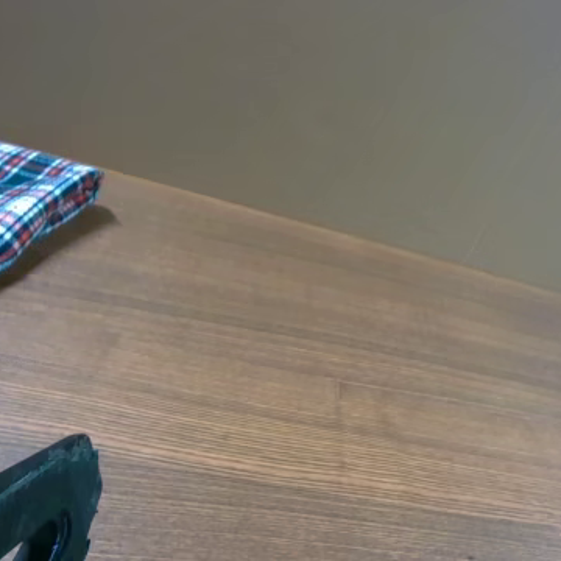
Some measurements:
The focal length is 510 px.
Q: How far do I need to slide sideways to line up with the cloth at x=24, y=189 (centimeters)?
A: left: 26.0
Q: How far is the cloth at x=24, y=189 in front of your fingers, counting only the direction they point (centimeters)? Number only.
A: 32.3
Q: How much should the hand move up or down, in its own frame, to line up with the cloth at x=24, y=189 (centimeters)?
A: down: 3.8
